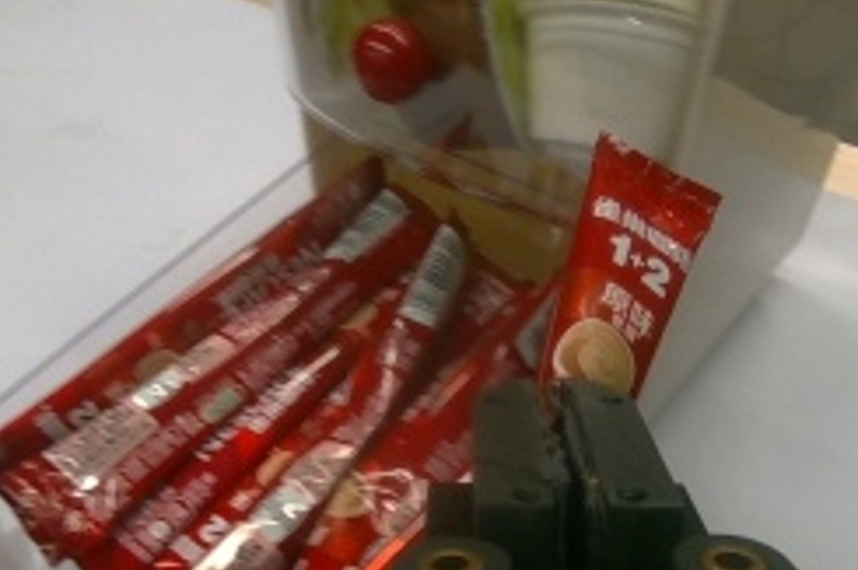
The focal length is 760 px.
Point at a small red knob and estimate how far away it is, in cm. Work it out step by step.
Position in the image: (390, 54)
Edge pixels: (355, 61), (429, 61)
Apparent size = 429 − 355 = 74 px
Actual size ≈ 1.6 cm
Distance = focal length × actual size / apparent size = 760 × 1.6 / 74 = 16.4 cm
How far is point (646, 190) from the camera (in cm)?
13.5
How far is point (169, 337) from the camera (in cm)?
21.2
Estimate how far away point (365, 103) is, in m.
0.20
